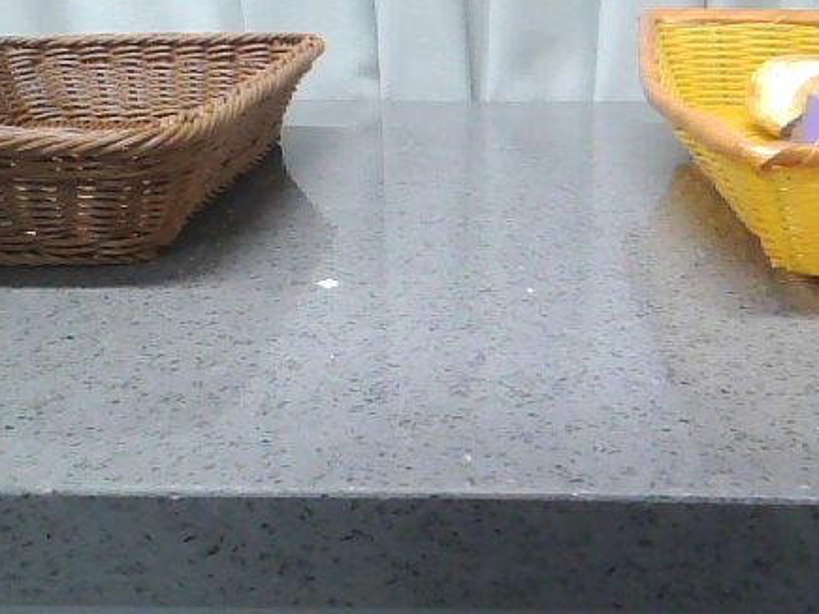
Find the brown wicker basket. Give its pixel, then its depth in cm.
(217, 102), 66.9 cm
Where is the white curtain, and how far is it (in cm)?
(401, 6), 79.8 cm
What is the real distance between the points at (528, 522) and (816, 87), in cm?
43.1
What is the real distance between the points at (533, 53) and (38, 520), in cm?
66.6
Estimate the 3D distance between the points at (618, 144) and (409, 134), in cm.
19.1
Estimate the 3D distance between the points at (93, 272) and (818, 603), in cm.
32.7
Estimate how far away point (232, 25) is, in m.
0.818
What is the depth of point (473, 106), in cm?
84.6
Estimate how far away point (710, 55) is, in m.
0.667
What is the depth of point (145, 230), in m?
0.405
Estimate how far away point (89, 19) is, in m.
0.832
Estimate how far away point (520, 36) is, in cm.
80.9
